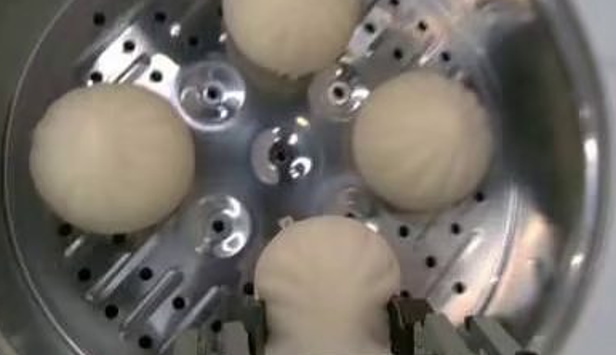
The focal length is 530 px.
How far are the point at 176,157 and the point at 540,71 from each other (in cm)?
18.2

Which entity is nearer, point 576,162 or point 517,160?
point 576,162

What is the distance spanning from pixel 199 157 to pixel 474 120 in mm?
144

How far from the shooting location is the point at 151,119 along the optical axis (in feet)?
0.80

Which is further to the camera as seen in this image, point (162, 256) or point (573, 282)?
point (162, 256)

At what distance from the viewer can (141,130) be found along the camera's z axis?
23.8 centimetres

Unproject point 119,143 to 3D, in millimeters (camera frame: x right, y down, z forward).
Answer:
(-84, -15, 234)

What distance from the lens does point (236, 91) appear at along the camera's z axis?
294 mm

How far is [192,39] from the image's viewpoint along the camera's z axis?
11.68 inches

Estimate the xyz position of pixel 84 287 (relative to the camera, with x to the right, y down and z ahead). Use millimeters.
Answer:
(-113, 55, 261)

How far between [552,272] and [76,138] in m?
0.22

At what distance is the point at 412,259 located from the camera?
292 millimetres

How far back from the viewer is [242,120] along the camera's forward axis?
29.2cm

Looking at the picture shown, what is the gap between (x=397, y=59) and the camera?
0.31 m

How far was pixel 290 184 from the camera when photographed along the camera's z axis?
0.952ft

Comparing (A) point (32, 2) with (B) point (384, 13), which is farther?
(B) point (384, 13)

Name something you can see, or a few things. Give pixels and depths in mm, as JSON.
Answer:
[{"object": "steamer wall", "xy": [538, 66], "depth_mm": 263}]

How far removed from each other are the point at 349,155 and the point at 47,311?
173 mm
